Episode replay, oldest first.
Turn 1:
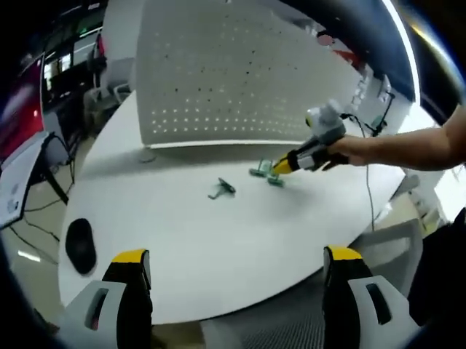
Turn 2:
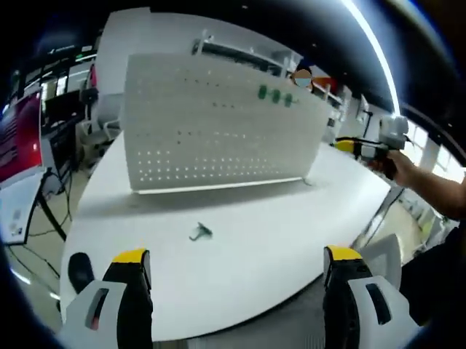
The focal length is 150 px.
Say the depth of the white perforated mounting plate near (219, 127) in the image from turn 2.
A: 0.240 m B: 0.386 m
B: 0.386 m

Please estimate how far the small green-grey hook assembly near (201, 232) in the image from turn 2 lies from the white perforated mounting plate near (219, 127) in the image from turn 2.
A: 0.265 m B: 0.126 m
A: 0.265 m

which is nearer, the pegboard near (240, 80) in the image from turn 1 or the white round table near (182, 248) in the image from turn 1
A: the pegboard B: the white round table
B: the white round table

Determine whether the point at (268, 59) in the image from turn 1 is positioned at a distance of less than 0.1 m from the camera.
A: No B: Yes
A: No

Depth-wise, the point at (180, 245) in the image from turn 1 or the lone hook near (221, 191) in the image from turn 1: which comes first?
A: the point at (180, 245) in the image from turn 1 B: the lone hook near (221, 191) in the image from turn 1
A: the point at (180, 245) in the image from turn 1

